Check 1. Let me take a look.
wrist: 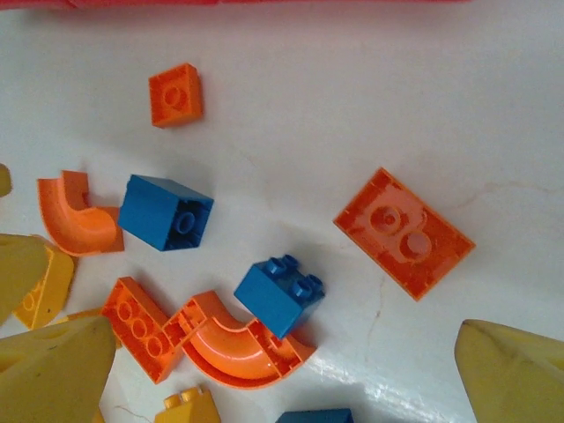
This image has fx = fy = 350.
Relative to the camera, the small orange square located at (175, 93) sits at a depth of 22 cm.
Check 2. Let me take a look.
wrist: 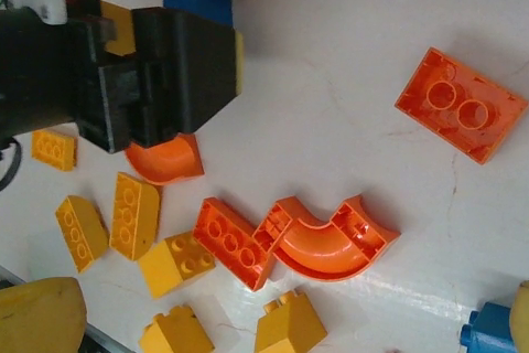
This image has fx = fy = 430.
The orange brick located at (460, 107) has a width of 3 cm.
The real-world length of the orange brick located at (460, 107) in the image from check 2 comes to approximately 5 cm.
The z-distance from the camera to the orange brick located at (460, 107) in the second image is 19 cm.
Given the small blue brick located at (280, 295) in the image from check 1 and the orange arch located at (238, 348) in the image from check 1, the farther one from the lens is the orange arch.
